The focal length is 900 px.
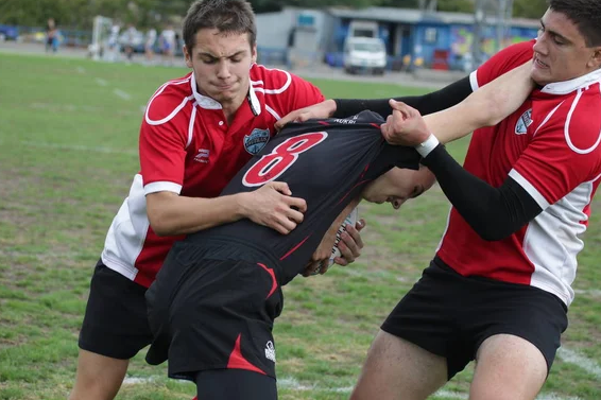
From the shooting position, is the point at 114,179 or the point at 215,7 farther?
the point at 114,179

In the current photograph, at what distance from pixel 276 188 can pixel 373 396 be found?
1.25m

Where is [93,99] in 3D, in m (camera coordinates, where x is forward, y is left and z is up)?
(22.27, 5.10, 2.49)

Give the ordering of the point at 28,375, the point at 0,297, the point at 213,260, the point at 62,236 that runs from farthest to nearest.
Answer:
the point at 62,236
the point at 0,297
the point at 28,375
the point at 213,260

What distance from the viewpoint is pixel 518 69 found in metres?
3.86

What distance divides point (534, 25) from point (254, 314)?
190 feet

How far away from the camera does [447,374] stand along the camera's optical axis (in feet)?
13.4

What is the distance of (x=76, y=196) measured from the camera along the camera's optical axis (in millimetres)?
10509

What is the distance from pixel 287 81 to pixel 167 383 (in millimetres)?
2239

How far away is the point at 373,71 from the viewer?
165ft

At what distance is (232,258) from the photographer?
10.6 ft

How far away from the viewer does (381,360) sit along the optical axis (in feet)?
13.4

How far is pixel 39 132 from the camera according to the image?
15.4 m

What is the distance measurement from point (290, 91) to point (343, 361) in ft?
8.17

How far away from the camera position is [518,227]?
3.62 m

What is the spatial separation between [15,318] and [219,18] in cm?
352

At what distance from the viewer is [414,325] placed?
4083 mm

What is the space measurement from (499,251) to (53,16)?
5666cm

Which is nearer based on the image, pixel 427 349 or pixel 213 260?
pixel 213 260

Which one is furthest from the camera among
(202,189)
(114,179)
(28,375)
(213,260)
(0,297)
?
(114,179)

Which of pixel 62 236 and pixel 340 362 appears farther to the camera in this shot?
pixel 62 236

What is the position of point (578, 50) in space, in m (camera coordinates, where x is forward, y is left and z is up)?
(3.65, -1.12, 0.61)

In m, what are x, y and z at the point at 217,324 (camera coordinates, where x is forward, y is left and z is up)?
(3.15, 0.29, -0.43)
